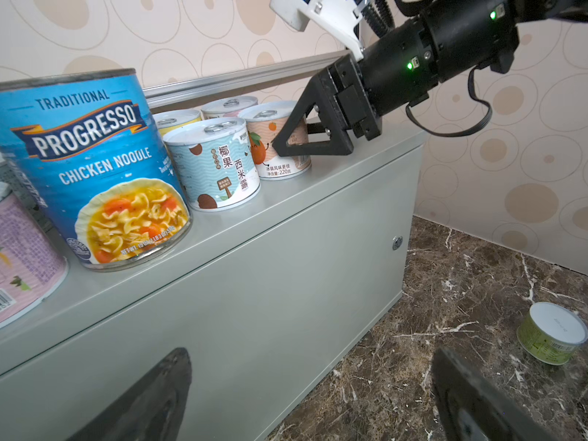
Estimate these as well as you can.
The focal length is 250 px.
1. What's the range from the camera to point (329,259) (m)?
0.318 metres
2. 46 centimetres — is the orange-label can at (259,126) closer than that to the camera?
Yep
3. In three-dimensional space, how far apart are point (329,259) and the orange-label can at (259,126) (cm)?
17.2 centimetres
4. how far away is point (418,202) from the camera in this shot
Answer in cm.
81.8 centimetres
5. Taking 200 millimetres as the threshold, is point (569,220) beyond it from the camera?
Yep
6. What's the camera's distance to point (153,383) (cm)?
7.7 centimetres
